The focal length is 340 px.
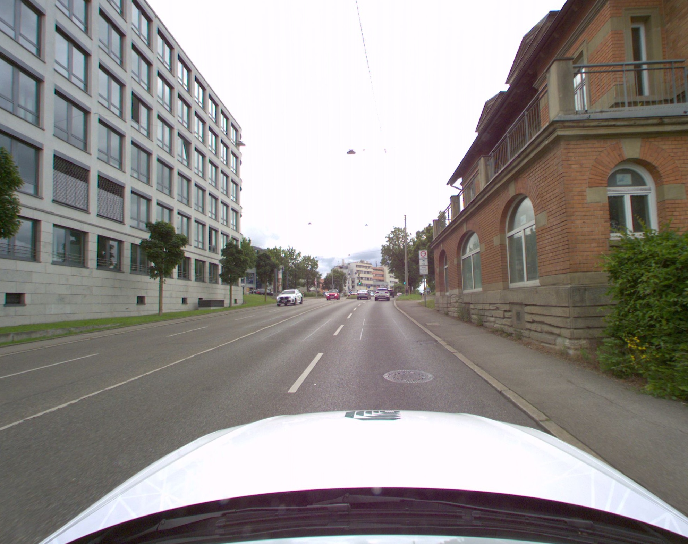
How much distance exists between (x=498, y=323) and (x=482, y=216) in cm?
367

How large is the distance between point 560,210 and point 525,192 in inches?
63.1

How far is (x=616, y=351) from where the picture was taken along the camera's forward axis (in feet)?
17.3

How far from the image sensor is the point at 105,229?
21.5 metres

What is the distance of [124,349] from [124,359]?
198 centimetres

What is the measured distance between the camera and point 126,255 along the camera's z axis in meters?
23.2

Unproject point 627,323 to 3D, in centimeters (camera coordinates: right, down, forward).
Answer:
(430, 76, 474)

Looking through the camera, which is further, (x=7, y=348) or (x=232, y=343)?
(x=7, y=348)

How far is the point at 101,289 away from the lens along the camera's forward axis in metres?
20.9

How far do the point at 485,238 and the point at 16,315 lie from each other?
20.3 m

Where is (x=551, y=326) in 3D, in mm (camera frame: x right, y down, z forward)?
(4415, 1145, 6779)

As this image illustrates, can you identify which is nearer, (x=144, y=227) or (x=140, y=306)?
(x=144, y=227)

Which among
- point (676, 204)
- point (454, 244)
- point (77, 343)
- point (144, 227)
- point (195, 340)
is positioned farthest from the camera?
point (144, 227)

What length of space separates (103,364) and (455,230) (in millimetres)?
12967

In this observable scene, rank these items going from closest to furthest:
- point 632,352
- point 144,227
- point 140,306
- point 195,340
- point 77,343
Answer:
point 632,352
point 195,340
point 77,343
point 144,227
point 140,306

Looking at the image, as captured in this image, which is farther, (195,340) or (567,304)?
(195,340)

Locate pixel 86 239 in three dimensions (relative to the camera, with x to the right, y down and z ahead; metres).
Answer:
(-14.40, -1.79, 20.23)

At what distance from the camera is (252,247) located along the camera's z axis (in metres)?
76.5

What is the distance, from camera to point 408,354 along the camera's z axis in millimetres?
7351

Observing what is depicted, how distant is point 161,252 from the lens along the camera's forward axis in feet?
72.6

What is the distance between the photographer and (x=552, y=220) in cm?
671

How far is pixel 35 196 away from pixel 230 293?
56.5 feet

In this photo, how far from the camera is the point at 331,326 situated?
1336 cm
